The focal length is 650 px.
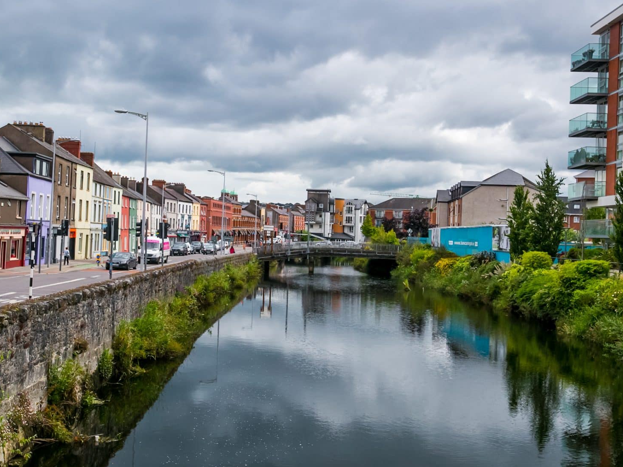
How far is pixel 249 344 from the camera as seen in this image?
26038 millimetres

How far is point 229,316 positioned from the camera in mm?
34645

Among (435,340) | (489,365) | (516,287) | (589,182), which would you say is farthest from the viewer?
(589,182)

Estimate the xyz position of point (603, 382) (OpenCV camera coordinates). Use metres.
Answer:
(8.98, 4.58, 20.38)

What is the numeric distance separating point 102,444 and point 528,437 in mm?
9450

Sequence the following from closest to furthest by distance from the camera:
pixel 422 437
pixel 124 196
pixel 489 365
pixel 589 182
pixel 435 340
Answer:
pixel 422 437 < pixel 489 365 < pixel 435 340 < pixel 589 182 < pixel 124 196

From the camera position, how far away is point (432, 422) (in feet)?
52.6

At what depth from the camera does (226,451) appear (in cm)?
1337

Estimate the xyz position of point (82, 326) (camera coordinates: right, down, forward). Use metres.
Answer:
(-5.44, 2.22, 15.35)

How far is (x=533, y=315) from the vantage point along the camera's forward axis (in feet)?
113

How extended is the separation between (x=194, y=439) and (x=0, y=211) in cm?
3109

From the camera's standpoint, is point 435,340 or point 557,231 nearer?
point 435,340

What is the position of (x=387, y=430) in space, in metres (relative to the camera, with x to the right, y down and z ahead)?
(1.77, 4.59, 15.37)

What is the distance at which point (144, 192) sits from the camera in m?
36.7

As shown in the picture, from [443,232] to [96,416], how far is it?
5330cm

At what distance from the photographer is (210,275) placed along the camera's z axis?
134 ft

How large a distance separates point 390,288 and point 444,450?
41.4 metres

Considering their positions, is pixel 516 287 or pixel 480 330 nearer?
pixel 480 330

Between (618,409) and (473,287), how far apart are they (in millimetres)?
27191

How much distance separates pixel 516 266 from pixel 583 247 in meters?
4.39

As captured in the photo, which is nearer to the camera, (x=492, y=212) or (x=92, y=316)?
(x=92, y=316)

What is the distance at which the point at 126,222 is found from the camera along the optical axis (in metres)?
71.0

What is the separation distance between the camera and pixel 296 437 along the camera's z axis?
572 inches
